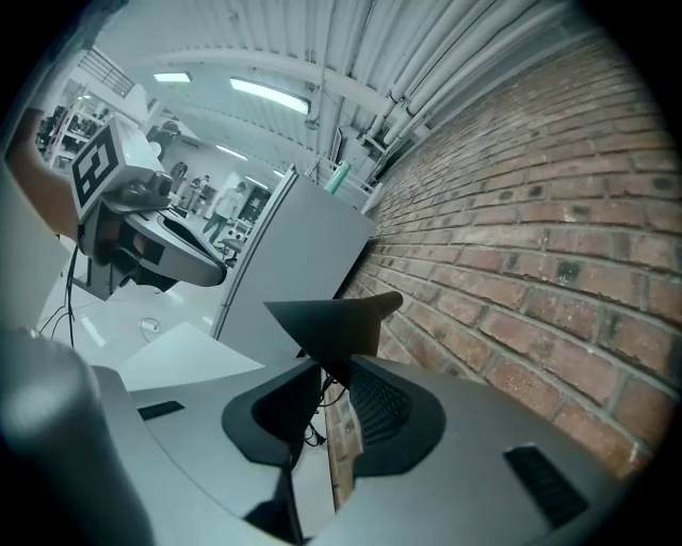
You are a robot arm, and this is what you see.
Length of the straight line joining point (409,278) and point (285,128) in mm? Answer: 3295 mm.
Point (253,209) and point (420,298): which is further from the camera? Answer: Point (253,209).
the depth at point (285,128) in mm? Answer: 2155 mm.
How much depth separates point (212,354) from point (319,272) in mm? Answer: 422 mm.
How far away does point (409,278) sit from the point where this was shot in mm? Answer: 482 mm.
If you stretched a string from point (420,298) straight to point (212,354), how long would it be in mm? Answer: 656 mm.
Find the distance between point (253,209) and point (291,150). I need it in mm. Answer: 2418 mm.
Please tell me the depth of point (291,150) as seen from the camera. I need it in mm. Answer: 2752 mm.
